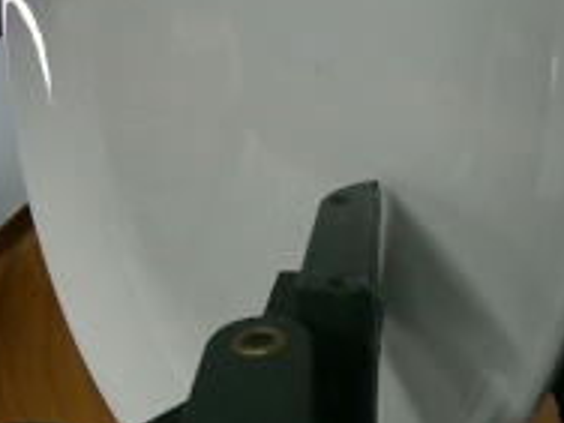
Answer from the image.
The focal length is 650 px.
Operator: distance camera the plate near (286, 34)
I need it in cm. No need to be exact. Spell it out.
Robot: Thirteen centimetres.
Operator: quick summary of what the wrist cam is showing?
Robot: A dark gripper part reaches over a large, glossy white curved surface, with some orange-brown wood visible at the lower left.
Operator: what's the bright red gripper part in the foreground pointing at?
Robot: It's dark grey-green, not red; it points at the glossy white surface.
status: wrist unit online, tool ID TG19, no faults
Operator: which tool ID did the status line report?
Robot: The reported tool ID is TG19.
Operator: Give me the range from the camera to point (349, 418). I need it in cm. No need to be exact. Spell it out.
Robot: Seven centimetres.
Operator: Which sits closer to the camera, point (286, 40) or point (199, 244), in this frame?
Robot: Point (286, 40).
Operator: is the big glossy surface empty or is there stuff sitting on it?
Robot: It looks empty, with nothing resting on it besides the gripper reaching over it.
